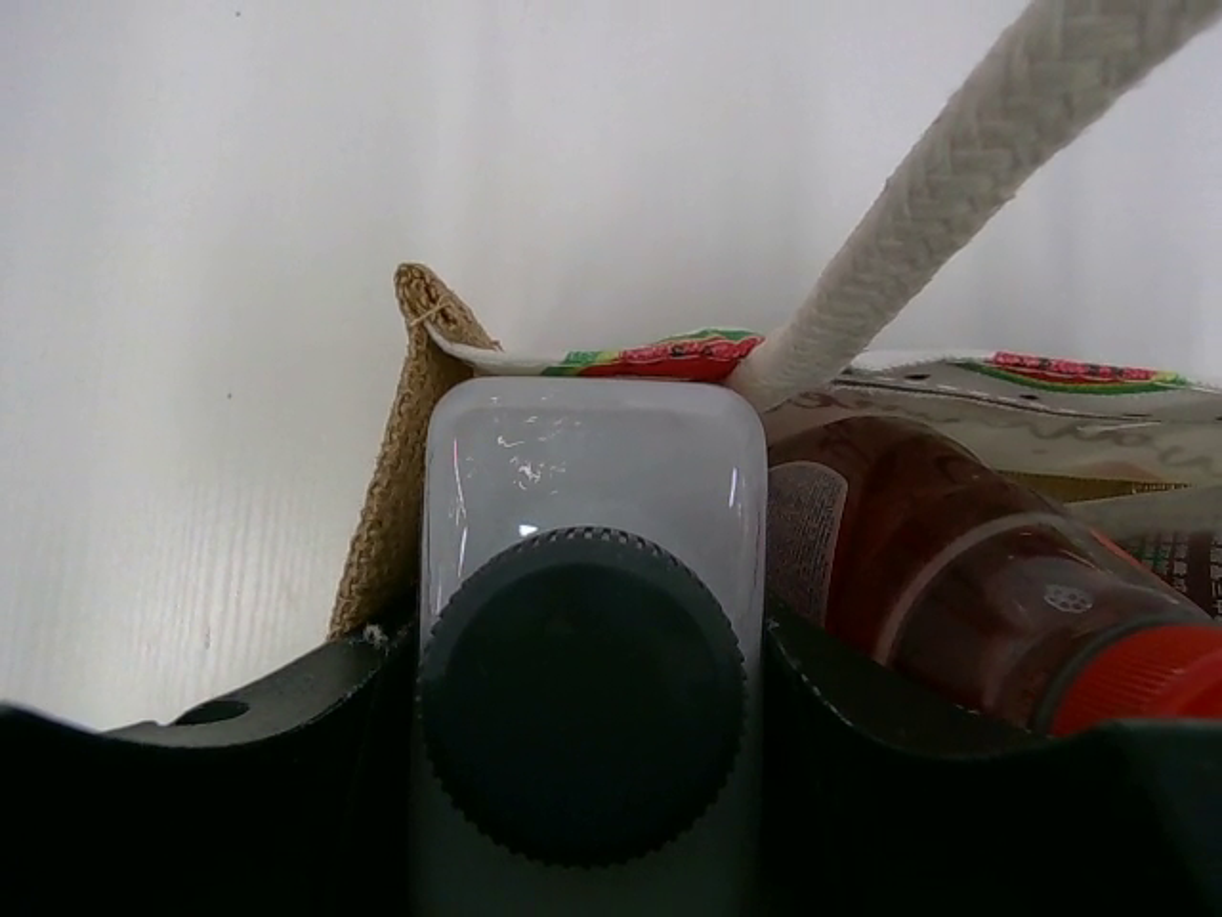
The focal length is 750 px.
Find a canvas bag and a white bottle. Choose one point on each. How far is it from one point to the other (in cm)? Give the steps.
Canvas bag: at (1104, 428), depth: about 13.3 cm
White bottle: at (587, 726), depth: about 8.3 cm
Offset in the image plane: about 9.8 cm
Depth offset = 13.3 - 8.3 = 5.0 cm
Distance = sqrt(offset in the image plane^2 + depth offset^2) = sqrt(9.8^2 + 5.0^2) = 11.0 cm
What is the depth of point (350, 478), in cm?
25.2
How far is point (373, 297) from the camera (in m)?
0.256
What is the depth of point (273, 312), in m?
0.255
